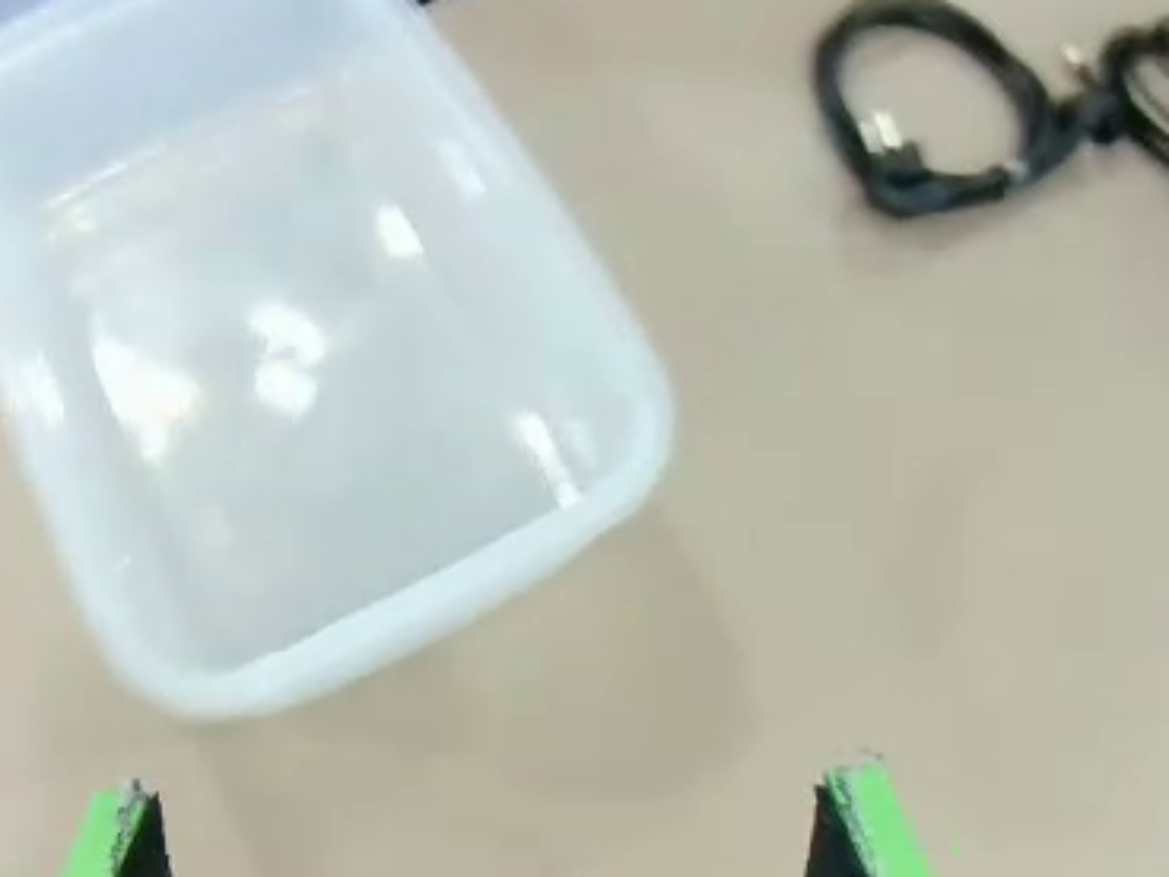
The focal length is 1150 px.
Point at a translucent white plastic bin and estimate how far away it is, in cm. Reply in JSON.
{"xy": [328, 386], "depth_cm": 51.5}
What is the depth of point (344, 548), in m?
0.49
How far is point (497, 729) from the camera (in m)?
0.47
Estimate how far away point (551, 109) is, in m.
0.58
